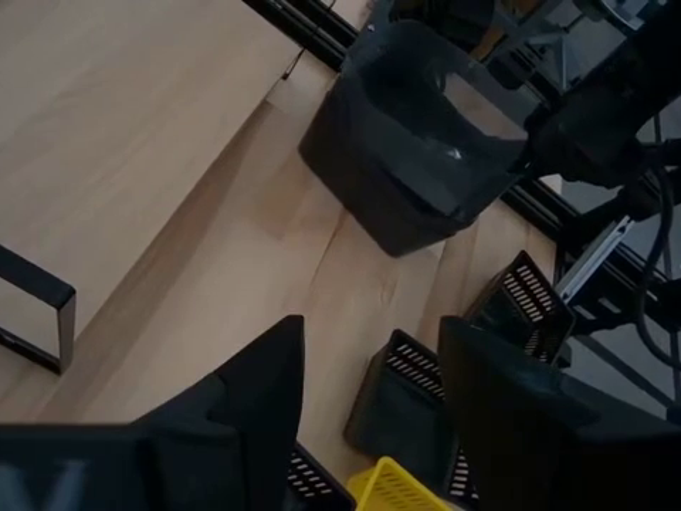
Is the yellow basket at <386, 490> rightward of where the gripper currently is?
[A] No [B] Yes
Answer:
[B] Yes
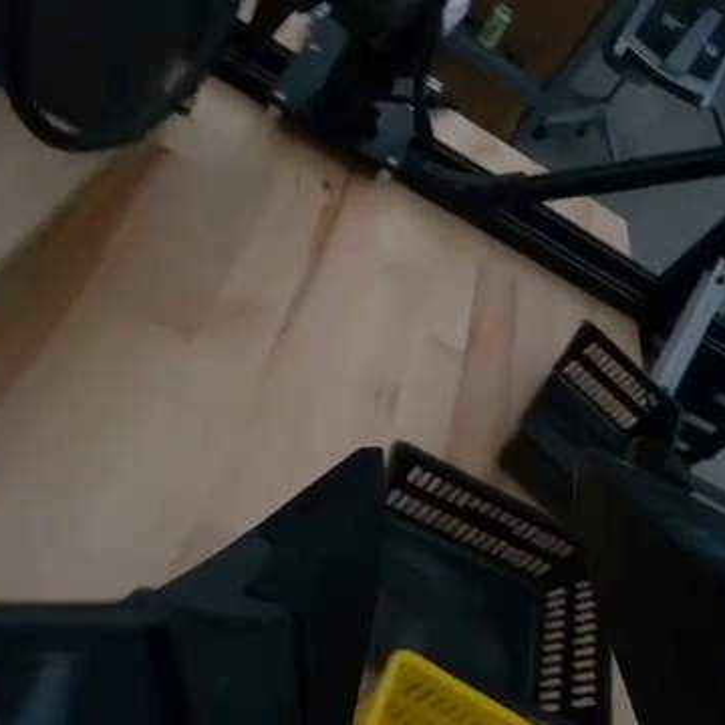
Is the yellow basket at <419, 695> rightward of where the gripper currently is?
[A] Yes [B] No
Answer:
[B] No
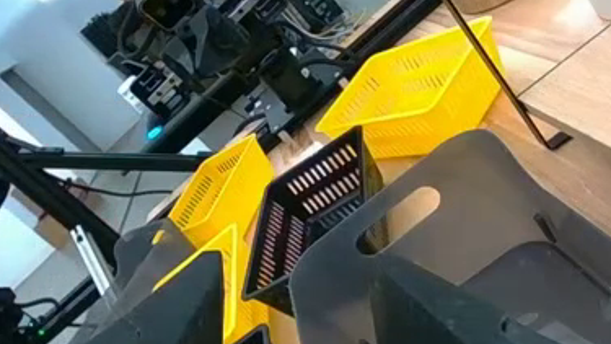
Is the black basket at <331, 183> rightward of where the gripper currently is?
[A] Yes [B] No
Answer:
[A] Yes
